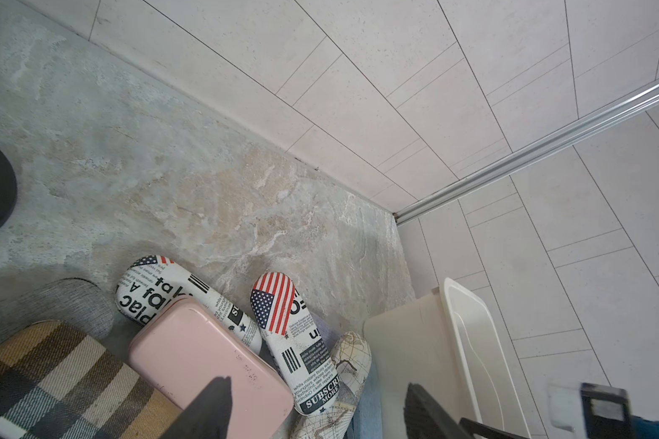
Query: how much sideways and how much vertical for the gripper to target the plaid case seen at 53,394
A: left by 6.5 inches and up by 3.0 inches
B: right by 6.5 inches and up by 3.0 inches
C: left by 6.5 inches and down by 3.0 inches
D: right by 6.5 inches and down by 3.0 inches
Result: C
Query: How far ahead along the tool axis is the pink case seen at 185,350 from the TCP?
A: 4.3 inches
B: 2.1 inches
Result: A
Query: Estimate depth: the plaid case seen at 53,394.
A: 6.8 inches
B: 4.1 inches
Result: A
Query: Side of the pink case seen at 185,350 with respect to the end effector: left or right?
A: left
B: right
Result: A
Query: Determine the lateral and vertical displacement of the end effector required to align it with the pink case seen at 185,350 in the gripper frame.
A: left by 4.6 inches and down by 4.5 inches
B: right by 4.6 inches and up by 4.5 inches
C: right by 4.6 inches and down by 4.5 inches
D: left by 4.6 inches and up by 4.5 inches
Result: A
